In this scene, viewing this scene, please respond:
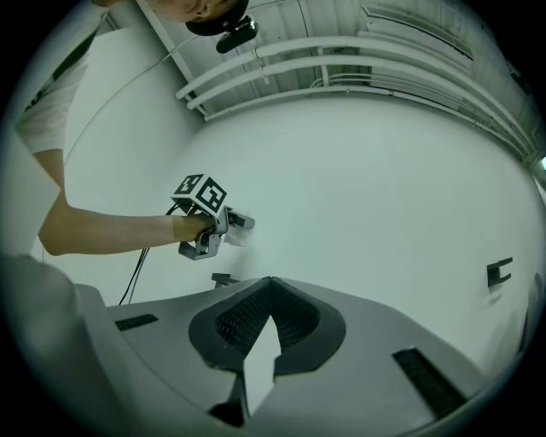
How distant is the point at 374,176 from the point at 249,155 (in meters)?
0.624

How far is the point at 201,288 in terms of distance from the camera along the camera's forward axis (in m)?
0.399

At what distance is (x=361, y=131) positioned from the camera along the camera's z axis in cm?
57.5

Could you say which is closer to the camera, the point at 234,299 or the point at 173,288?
the point at 234,299

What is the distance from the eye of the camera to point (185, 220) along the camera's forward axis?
210mm

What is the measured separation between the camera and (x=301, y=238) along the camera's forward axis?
15.89 inches

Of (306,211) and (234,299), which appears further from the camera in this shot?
(306,211)

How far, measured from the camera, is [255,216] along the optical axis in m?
0.484

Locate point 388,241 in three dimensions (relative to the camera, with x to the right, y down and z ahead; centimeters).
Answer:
(35.6, 7.9, 32.7)

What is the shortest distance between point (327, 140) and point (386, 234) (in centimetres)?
53.0

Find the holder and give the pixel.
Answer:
[224,279]

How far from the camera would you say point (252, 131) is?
80.7cm

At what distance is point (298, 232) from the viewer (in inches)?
16.35

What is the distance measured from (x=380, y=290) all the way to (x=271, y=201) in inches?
18.50

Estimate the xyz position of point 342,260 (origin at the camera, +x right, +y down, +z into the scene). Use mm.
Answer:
(195, 129, 342)

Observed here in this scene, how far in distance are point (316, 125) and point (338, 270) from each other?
791 mm

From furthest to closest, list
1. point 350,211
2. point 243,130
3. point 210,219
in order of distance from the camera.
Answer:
1. point 243,130
2. point 350,211
3. point 210,219

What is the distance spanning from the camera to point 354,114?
0.663 m
